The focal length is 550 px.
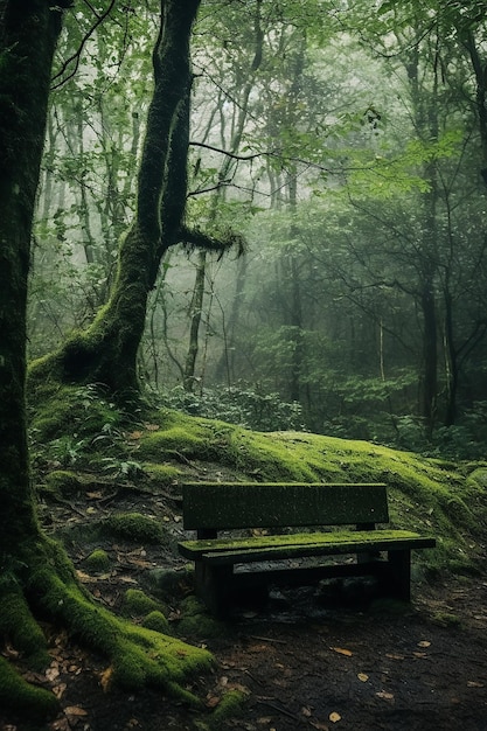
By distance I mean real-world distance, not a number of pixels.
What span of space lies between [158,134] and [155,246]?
160cm

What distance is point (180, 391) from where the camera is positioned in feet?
38.1

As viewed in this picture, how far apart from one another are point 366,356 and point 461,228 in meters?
5.91

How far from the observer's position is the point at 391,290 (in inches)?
796

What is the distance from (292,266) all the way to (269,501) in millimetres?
19218

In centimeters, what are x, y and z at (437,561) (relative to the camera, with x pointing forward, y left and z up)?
(636, -225, -227)

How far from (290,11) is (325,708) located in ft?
33.7

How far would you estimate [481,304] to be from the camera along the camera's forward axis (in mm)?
17438

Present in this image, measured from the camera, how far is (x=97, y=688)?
2.77 meters

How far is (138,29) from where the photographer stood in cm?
891

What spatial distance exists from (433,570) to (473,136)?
1458cm

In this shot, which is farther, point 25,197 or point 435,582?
point 435,582

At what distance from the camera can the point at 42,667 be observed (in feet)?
9.00

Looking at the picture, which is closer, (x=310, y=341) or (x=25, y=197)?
(x=25, y=197)

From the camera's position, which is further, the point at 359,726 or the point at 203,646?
the point at 203,646

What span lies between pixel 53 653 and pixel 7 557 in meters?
0.61

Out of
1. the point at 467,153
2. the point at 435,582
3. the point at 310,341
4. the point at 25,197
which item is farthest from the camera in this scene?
the point at 310,341

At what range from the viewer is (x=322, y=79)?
69.6ft

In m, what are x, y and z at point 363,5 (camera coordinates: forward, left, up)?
(13.48, -2.96, 8.87)

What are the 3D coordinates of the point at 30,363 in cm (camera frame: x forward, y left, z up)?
(783, 304, 3)

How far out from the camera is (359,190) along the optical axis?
9711 millimetres

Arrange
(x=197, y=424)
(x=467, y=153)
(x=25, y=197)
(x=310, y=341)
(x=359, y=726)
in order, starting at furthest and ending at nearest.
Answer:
1. (x=310, y=341)
2. (x=467, y=153)
3. (x=197, y=424)
4. (x=25, y=197)
5. (x=359, y=726)

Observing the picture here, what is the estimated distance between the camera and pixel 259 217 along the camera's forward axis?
19312mm
